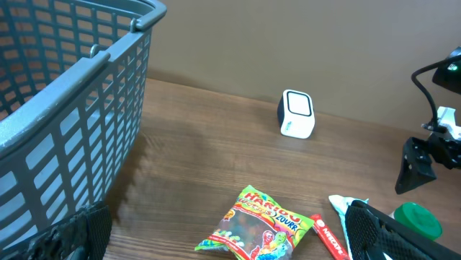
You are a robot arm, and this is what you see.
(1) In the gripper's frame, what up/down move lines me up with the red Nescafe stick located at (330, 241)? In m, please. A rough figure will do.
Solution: It's 0.29 meters down.
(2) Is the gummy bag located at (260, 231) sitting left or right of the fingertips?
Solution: Pretty sure it's right.
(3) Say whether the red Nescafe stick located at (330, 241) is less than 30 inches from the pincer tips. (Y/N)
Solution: Y
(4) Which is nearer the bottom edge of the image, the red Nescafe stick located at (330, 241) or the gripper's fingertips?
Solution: The red Nescafe stick located at (330, 241) is closer to the bottom edge than the gripper's fingertips.
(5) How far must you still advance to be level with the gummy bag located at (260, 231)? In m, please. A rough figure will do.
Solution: I'd say 0.19 meters.
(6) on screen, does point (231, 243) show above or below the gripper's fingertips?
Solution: Point (231, 243) appears below the gripper's fingertips in the image.
